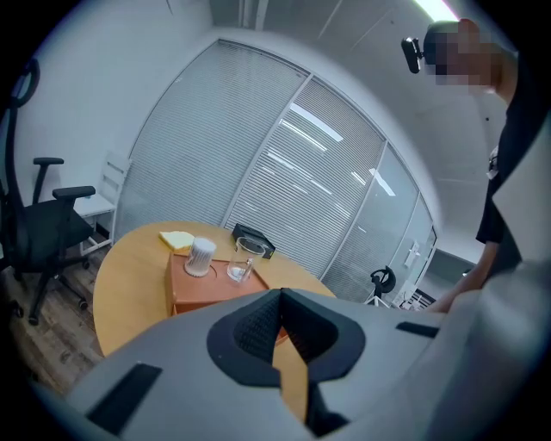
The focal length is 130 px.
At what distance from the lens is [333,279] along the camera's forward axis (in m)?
1.295

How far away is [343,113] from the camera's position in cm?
97.3

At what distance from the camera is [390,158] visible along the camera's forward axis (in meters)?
1.160

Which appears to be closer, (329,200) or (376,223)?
(329,200)

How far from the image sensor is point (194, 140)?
81.0 cm

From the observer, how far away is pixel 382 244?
1357 mm

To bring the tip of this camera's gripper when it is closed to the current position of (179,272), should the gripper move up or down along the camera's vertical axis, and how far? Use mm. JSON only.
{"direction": "down", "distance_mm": 55}

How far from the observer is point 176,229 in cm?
50.6

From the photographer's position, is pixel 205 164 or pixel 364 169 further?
pixel 364 169

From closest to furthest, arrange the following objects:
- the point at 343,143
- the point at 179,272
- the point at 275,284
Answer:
1. the point at 179,272
2. the point at 275,284
3. the point at 343,143

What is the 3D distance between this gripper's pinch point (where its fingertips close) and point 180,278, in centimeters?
23.6

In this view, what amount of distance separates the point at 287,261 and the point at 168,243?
0.709 metres

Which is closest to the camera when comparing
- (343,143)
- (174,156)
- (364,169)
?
(174,156)

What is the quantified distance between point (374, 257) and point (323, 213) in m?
0.978

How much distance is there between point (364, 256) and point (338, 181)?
0.927 meters

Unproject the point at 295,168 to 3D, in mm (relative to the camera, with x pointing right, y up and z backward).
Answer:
(150, 428, -996)

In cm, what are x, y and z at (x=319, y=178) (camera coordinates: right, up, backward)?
(36.4, 36.5, -104.8)

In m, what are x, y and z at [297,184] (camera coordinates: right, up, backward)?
(0.165, 0.298, -1.024)

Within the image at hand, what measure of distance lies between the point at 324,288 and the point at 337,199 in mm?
774

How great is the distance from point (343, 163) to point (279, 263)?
3.398ft

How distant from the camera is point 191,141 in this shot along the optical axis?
0.807 m

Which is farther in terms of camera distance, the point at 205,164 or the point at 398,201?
the point at 398,201

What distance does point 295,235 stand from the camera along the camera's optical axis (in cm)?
110.6

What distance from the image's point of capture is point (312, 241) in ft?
3.769

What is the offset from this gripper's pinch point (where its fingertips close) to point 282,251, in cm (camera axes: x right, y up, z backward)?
(4.2, -21.2, -100.3)

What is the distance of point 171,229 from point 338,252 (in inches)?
52.51

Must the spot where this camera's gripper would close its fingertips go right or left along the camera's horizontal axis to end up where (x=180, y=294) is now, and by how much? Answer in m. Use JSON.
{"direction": "left", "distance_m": 0.181}
